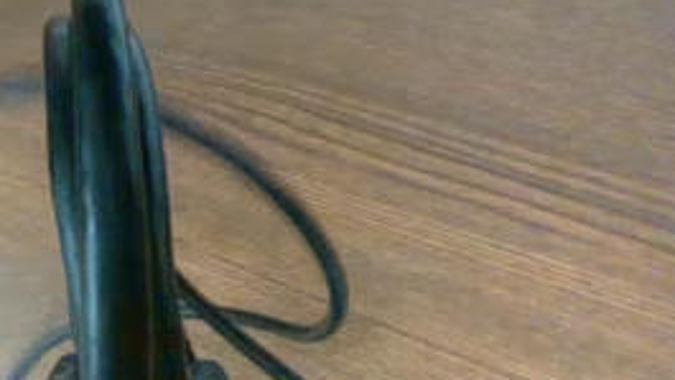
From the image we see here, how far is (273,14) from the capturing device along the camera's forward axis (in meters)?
0.48

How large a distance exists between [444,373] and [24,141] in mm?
264

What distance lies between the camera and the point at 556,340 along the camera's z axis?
1.242ft

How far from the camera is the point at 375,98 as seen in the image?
0.44m

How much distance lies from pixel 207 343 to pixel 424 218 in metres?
0.12

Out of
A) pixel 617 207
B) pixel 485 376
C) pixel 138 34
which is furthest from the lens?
pixel 138 34

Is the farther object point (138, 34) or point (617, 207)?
point (138, 34)

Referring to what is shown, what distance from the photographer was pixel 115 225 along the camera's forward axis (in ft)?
0.24

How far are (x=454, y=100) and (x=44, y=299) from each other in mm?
233

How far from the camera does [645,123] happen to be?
1.368ft

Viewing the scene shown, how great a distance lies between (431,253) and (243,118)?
12.3 centimetres

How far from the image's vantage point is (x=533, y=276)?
0.39 metres

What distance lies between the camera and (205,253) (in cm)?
41.8

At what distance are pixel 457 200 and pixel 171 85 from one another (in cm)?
17.1

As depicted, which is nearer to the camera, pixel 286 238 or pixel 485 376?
pixel 485 376

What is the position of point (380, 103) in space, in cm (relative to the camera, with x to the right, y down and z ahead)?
(2.1, -4.6, 44.3)

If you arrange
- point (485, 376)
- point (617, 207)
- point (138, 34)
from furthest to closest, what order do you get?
point (138, 34) > point (617, 207) > point (485, 376)

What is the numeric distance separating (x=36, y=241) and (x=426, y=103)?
219 mm

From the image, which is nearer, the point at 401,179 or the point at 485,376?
the point at 485,376

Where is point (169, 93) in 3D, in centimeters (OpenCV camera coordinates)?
(-9.6, -5.5, 46.5)

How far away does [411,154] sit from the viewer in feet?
1.40

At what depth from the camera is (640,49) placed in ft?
1.43

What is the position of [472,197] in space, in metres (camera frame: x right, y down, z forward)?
(0.061, 0.002, 0.412)
